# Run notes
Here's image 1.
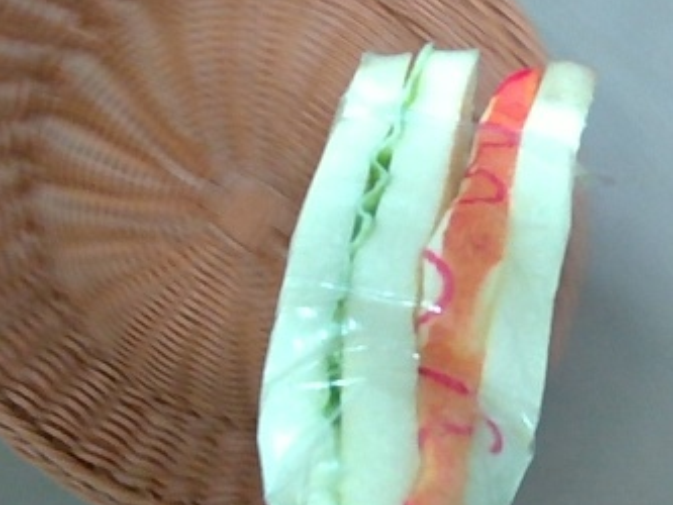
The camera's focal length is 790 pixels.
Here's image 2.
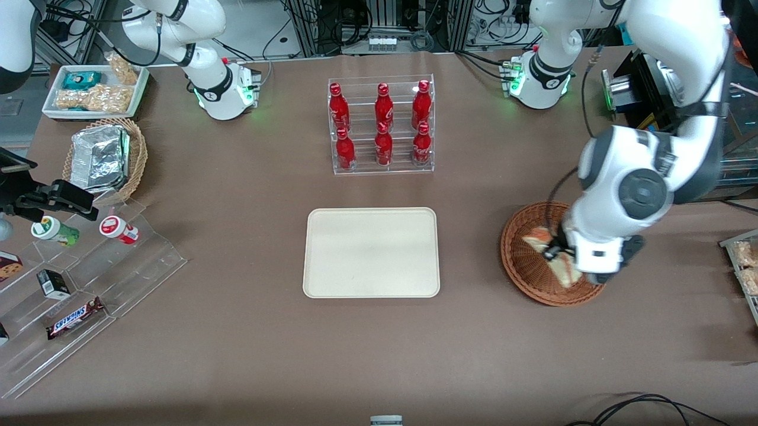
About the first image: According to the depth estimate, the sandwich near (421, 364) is 134 mm from the camera.
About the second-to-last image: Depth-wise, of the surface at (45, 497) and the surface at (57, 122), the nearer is the surface at (57, 122).
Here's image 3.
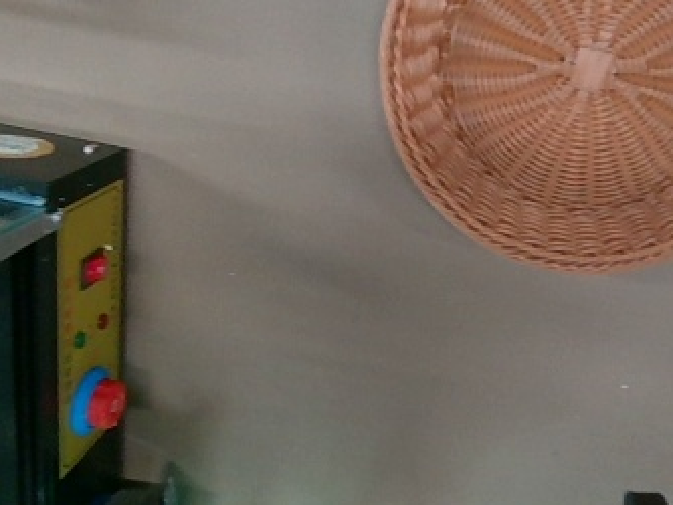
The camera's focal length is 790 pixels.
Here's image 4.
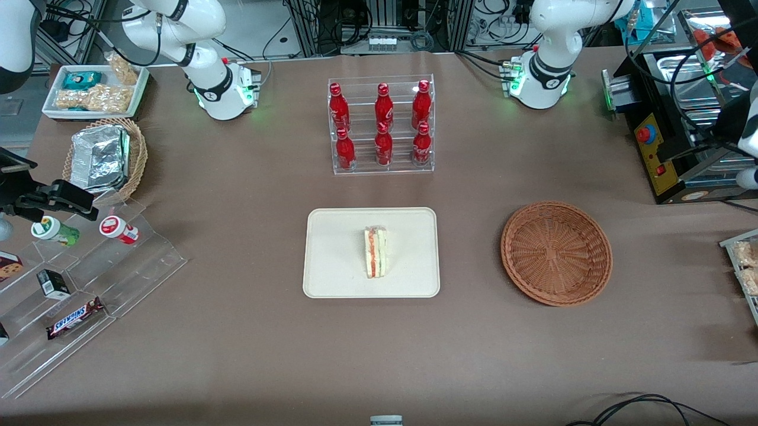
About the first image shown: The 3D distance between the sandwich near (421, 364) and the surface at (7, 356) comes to 296 mm.
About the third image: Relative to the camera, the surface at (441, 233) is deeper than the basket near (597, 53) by 90 mm.
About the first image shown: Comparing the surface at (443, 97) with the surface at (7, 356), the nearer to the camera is the surface at (443, 97).
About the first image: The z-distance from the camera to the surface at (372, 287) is 145 mm.
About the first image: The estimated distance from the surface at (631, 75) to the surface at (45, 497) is 371 mm.
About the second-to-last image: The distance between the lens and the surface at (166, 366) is 741 mm.
